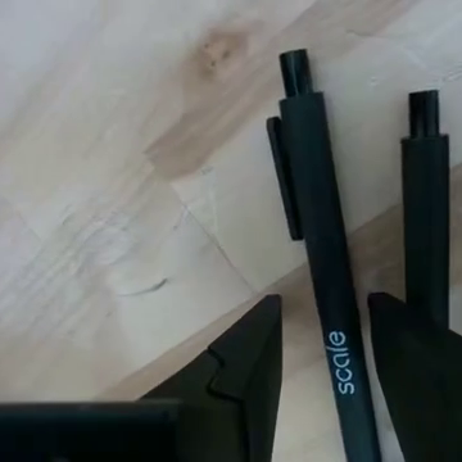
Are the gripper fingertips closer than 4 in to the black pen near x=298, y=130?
yes

